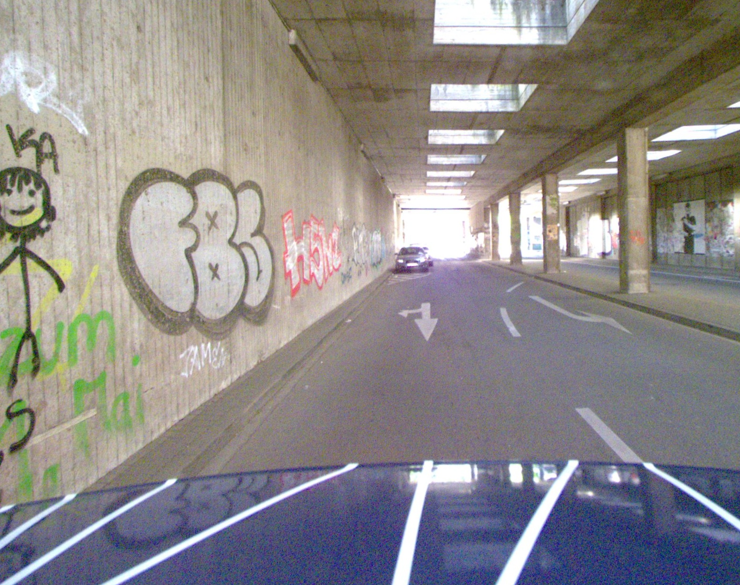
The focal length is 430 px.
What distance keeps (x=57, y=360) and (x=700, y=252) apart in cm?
2405

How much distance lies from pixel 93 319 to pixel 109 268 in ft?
1.12

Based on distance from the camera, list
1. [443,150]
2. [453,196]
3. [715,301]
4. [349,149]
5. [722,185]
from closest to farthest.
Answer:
[715,301], [349,149], [443,150], [722,185], [453,196]

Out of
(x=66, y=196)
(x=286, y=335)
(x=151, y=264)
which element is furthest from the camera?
(x=286, y=335)

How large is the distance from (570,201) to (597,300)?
29.6 metres

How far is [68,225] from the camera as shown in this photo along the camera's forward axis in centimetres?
284

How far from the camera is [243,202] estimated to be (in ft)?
17.2

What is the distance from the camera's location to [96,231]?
9.97ft

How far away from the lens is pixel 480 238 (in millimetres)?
37180

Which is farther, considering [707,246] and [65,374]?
[707,246]

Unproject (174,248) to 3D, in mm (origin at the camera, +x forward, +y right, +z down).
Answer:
(3883, -1622, -393)

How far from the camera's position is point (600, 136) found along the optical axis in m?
10.7

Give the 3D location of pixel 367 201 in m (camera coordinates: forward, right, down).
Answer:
(15.91, -0.02, -3.41)

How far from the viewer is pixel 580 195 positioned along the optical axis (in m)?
31.2

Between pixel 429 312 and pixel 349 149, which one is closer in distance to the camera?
pixel 429 312

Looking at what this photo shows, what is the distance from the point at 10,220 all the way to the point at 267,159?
383 cm

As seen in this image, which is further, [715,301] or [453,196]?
[453,196]

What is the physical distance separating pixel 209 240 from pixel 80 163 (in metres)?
1.63

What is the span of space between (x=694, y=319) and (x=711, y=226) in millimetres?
15157

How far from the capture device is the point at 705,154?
597 inches

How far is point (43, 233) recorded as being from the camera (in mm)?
2660

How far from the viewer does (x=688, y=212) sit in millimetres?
19382

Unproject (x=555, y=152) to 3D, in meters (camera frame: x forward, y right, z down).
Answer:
(14.52, 6.83, -5.11)
